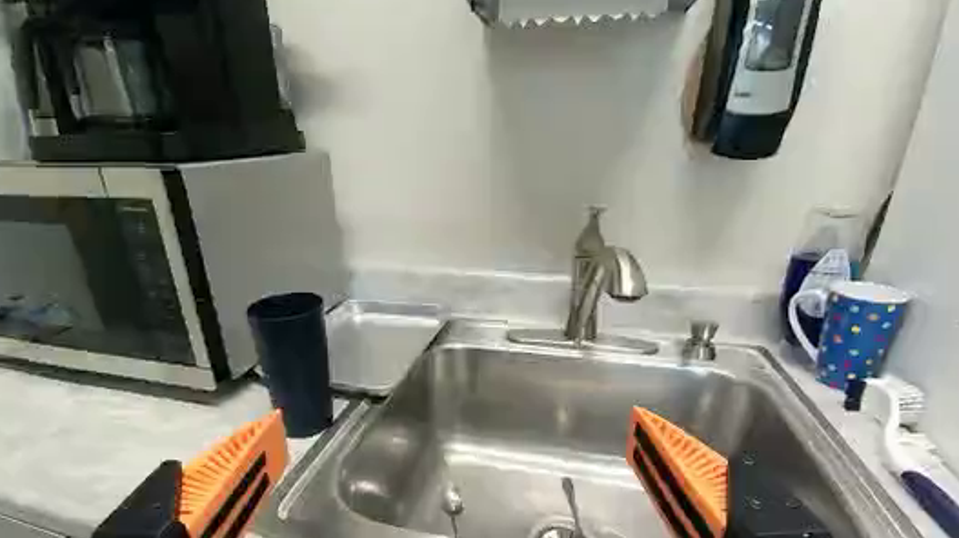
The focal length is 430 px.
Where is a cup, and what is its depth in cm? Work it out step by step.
Location: (863, 313)
Endpoints: (849, 282), (849, 380)
Span in pixels = 380 - 282 = 98 px
Real span ≈ 13.7 cm
Distance from the camera = focal length * real span / span in pixels = 430 * 13.7 / 98 = 60.1 cm
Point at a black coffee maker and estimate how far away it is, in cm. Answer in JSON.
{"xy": [142, 28], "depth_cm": 57.0}
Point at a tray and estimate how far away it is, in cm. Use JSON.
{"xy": [377, 340], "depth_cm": 78.7}
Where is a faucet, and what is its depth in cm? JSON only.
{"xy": [621, 286], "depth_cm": 51.4}
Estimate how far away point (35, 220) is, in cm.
54.2
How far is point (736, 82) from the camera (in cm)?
58.7
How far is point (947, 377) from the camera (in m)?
0.488
